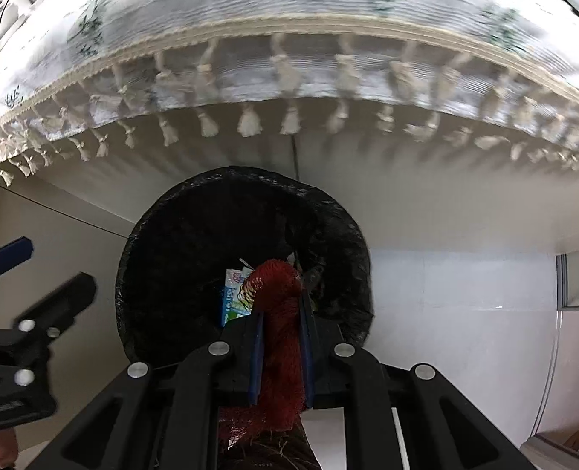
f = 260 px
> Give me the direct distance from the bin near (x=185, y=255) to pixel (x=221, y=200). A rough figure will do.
Estimated: 10cm.
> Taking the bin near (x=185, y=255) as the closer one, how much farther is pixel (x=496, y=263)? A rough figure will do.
About 46cm.
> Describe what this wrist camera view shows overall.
The camera looks down at a round opening lined with black plastic, with a few pieces of litter inside. The black gripper is at the bottom of the view, with something dark red and crumpled between its fingers. A pale cloth with a tasseled fringe hangs across the top, and the floor is light-coloured.
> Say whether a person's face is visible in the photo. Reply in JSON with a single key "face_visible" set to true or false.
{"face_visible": false}
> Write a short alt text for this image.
Gripper holding a red item over a black-lined bin
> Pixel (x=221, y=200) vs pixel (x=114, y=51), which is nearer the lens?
pixel (x=114, y=51)
